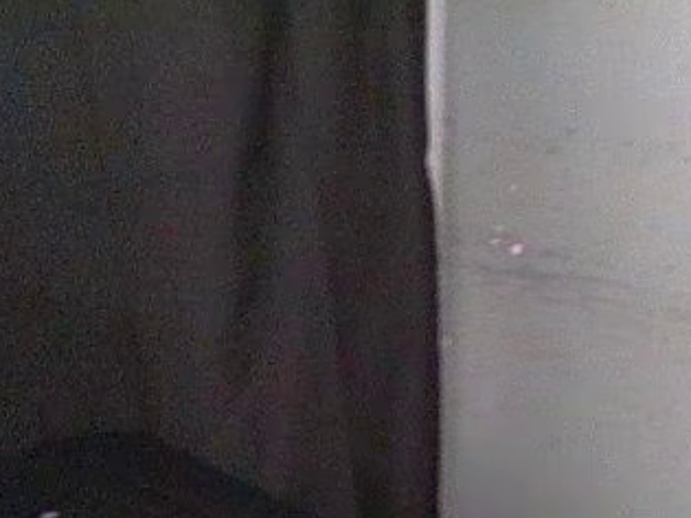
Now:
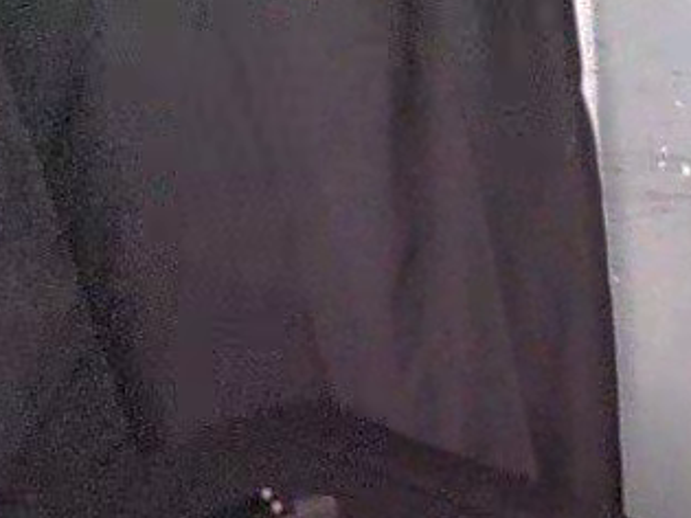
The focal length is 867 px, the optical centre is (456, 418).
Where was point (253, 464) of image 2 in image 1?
[49, 488]
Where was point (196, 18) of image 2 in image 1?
[47, 38]
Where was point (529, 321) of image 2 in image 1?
[360, 374]
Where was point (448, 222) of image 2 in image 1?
[288, 270]
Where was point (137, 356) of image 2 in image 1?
out of view
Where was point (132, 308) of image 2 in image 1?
out of view
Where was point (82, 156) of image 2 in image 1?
out of view
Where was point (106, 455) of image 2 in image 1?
out of view
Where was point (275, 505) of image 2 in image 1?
out of view
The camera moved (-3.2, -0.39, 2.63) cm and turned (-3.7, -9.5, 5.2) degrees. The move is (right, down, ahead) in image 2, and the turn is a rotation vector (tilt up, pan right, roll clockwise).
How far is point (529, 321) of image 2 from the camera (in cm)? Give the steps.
Same point in image 1: (360, 374)
Lens distortion: small
Without the rotation = (360, 374) rotated by (3.7, 9.5, -5.2) degrees = (498, 320)
Disparity in x = 498 - 529 = -31 px
Pixels from centre = 498 - 456 = 42 px
Depth = (focal length * move right - pixels from centre * move ahead) / disparity = (867 * (-3.2) - 42 * 2.63) / (-31) = (-2774.4 - 110.46) / (-31) = -2884.86 / (-31) = 93.1 cm
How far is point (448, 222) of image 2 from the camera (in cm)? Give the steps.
Same point in image 1: (288, 270)
Lens distortion: small
Without the rotation = (288, 270) rotated by (3.7, 9.5, -5.2) degrees = (417, 224)
Disparity in x = 417 - 448 = -31 px
Pixels from centre = 417 - 456 = -39 px
Depth = (focal length * move right - pixels from centre * move ahead) / disparity = (867 * (-3.2) - (-39) * 2.63) / (-31) = (-2774.4 - (-102.57)) / (-31) = -2671.83 / (-31) = 86.2 cm
